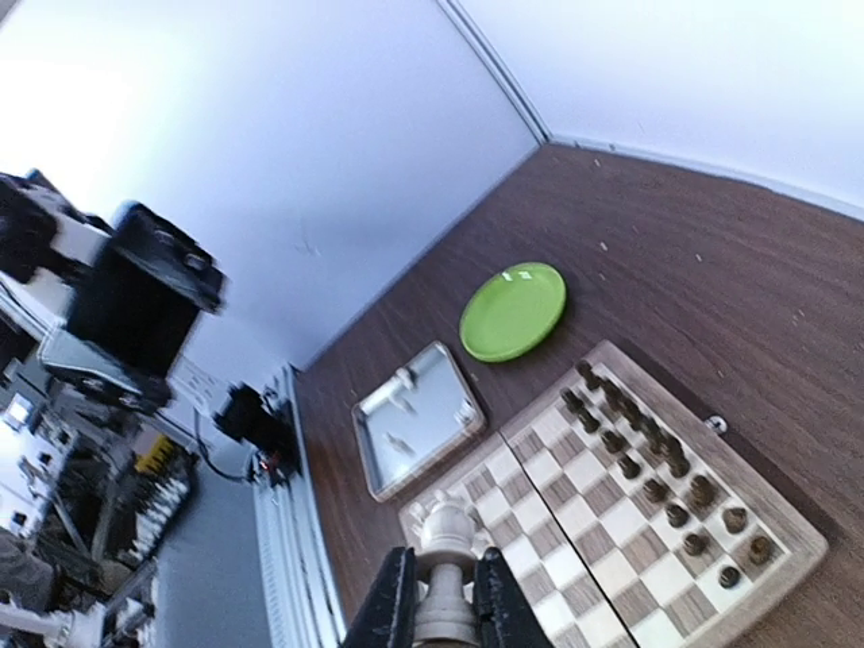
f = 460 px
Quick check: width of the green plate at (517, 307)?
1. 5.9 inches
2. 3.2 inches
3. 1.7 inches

1.

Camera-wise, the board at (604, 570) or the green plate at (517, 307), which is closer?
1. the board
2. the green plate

1.

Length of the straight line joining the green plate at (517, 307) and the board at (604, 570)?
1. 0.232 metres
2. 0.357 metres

2.

